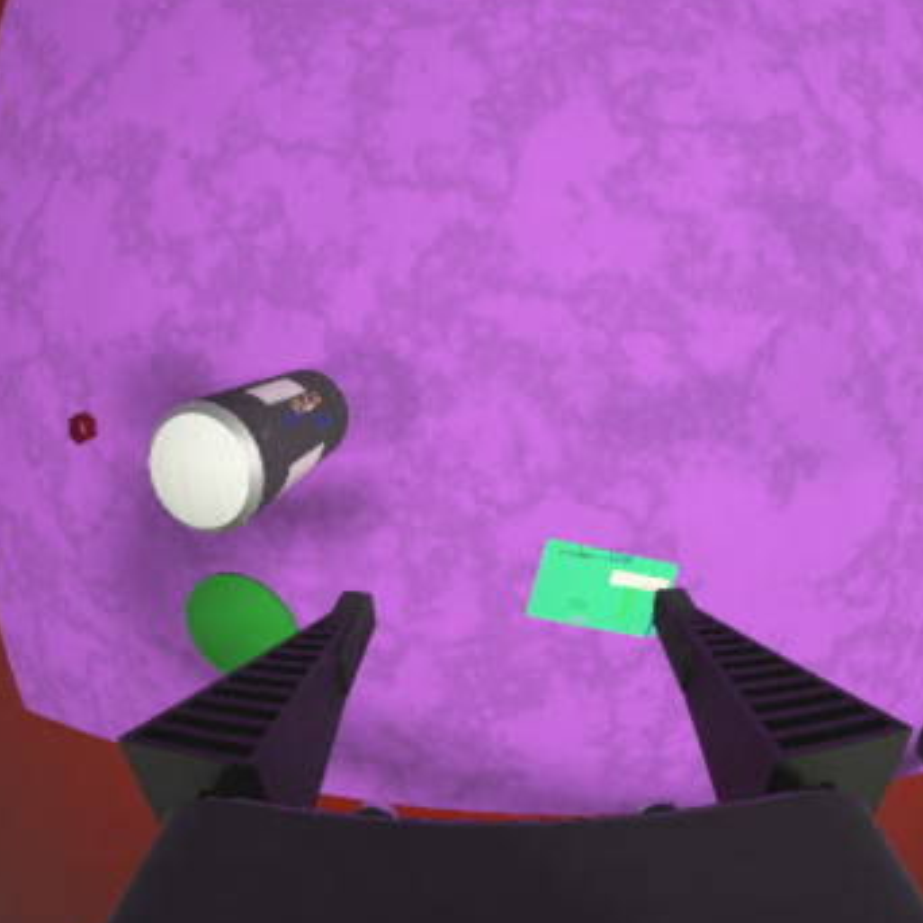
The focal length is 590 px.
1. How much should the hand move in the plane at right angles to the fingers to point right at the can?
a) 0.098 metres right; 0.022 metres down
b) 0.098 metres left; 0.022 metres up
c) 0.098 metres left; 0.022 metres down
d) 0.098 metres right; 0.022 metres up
b
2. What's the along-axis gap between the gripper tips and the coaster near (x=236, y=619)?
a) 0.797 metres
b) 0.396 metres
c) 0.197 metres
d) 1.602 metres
c
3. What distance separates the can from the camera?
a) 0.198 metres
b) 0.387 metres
a
